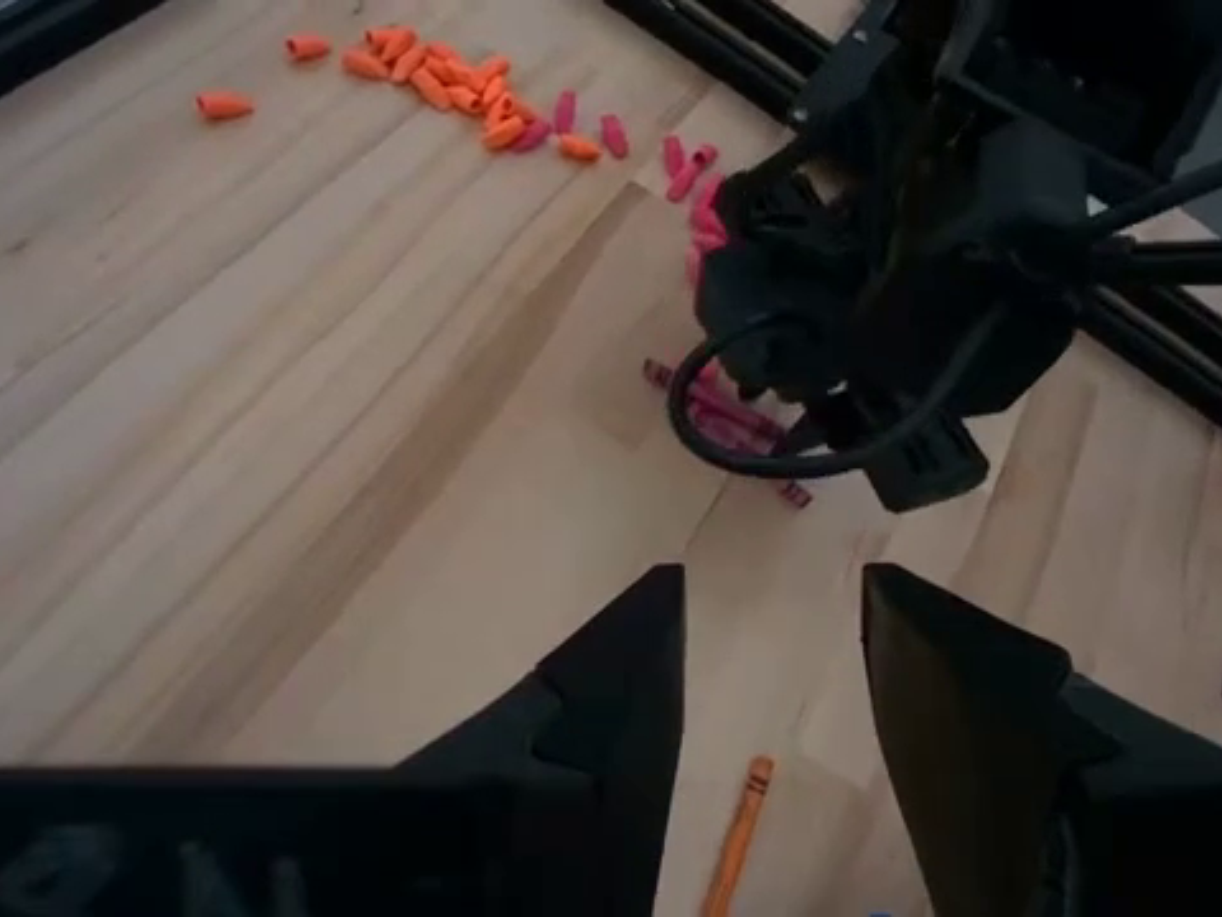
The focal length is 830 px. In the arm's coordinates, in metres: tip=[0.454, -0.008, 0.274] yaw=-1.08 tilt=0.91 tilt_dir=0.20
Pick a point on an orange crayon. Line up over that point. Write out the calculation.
Orange crayon: at (739, 829)
Going straight down, the gripper lands at: (514, 819)
Error right in the picture ≈ 0.095 m
Error up in the picture ≈ -0.001 m
Picture right, in the arm's axes = (cos(yaw), sin(yaw)) = (cos(-1.08), sin(-1.08)) = (0.471, -0.882)
Picture up, in the arm's axes = (-sin(yaw), cos(yaw)) = (0.882, 0.471)
Move = error right * picture right + error up * picture up = 0.095 * (0.471, -0.882) + (-0.001) * (0.882, 0.471) = (0.044, -0.084) m
Target = tip + move = (0.454, -0.008) + (0.044, -0.084) = (0.498, -0.092) m
Length of the move = sqrt(0.044^2 + (-0.084)^2) = 0.095 m
Lined up to begin with (within 0.02 m)? 0.095 >= 0.02, so no
